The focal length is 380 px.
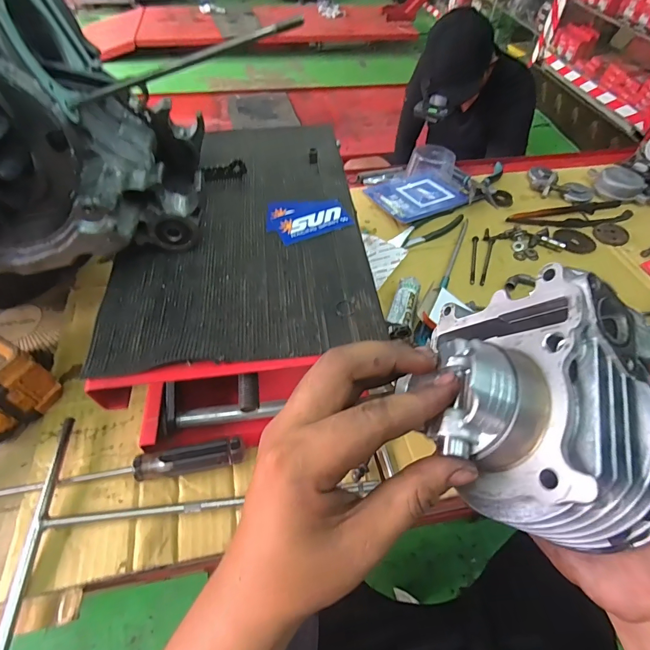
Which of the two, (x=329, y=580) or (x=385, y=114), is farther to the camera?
(x=385, y=114)

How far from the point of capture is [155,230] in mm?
329

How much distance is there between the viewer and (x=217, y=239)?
14.30 inches

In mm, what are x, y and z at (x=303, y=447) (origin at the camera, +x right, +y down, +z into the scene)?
(-9, 53, 165)

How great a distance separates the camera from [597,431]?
164 mm

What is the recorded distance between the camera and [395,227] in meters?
0.632

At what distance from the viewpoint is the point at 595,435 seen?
164mm

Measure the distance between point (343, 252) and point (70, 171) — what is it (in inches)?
8.79

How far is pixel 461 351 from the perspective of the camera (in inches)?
7.29

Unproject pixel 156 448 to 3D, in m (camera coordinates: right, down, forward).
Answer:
(-0.166, 0.122, 0.375)

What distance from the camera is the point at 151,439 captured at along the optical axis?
14.27 inches

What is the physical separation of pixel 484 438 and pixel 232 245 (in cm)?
27.4

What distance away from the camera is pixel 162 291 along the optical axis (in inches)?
12.72

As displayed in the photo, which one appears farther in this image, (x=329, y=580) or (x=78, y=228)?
(x=78, y=228)

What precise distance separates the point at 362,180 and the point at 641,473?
634 mm

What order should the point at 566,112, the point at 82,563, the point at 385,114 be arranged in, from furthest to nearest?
1. the point at 566,112
2. the point at 385,114
3. the point at 82,563

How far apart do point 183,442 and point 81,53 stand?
0.363 metres

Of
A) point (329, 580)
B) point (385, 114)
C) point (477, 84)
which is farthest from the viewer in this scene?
point (385, 114)

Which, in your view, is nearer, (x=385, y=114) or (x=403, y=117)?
(x=403, y=117)

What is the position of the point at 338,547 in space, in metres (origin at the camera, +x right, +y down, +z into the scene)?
(0.006, 0.097, 0.166)

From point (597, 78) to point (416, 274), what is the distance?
240.6cm

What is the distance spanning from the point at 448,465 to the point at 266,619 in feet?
0.349

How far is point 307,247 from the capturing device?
1.163 ft
